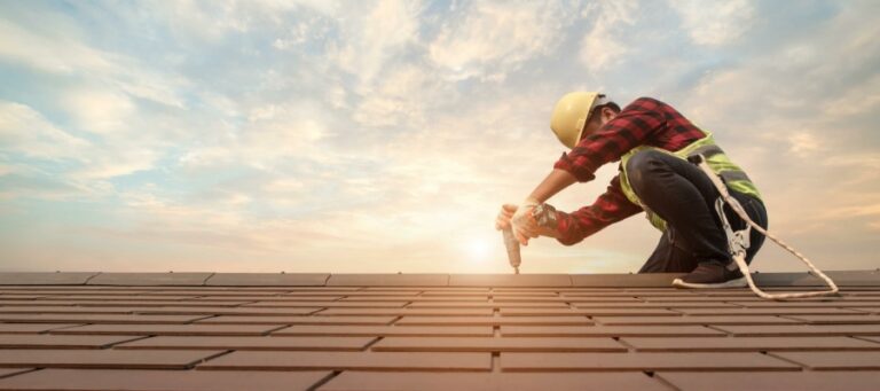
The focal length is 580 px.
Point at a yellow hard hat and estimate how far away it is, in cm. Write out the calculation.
Pixel: (574, 115)
Edges: (557, 138), (591, 92)
Size in pixels = sqrt((591 - 557)^2 + (138 - 92)^2) = 57 px
Physical size ≈ 25.9 cm
Distance = focal length * physical size / size in pixels = 580 * 25.9 / 57 = 263.5 cm
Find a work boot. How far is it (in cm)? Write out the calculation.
Pixel: (712, 276)
Edges: (673, 281), (745, 276)
Size in pixels = sqrt((745 - 673)^2 + (281 - 276)^2) = 72 px
Physical size ≈ 26.3 cm
Distance = focal length * physical size / size in pixels = 580 * 26.3 / 72 = 211.9 cm
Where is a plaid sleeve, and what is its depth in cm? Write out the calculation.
Pixel: (614, 139)
Edges: (567, 171), (664, 103)
Size in pixels = sqrt((664 - 567)^2 + (171 - 103)^2) = 118 px
Physical size ≈ 44.5 cm
Distance = focal length * physical size / size in pixels = 580 * 44.5 / 118 = 218.7 cm
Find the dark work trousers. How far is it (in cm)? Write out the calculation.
Pixel: (688, 212)
Edges: (631, 157), (749, 262)
Size in pixels = sqrt((749 - 631)^2 + (262 - 157)^2) = 158 px
Physical size ≈ 57.5 cm
Distance = focal length * physical size / size in pixels = 580 * 57.5 / 158 = 211.1 cm
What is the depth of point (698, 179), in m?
2.132
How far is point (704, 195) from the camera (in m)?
2.158
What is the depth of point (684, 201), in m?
2.079
